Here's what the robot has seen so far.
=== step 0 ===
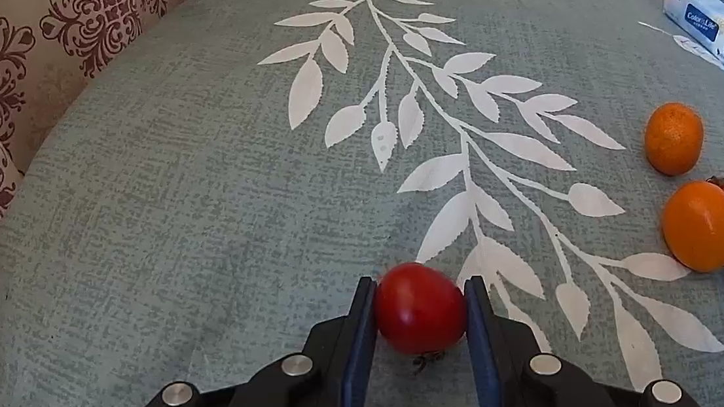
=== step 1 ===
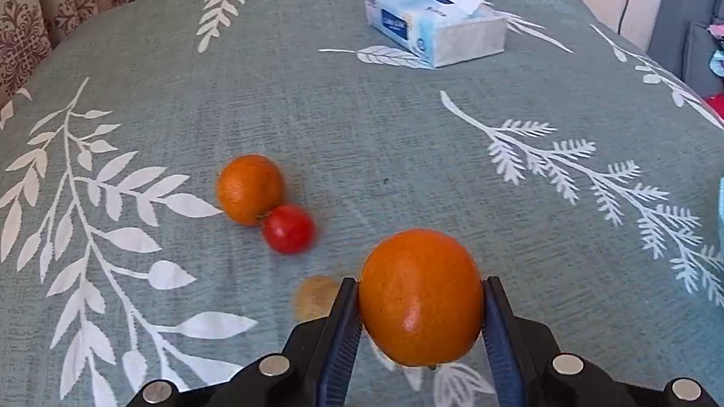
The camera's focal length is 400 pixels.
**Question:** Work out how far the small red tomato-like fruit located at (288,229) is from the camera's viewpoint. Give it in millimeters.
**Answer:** 193 mm

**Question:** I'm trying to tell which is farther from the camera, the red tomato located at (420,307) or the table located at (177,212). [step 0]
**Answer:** The table

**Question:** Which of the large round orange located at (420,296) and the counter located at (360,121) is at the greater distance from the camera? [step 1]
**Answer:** The counter

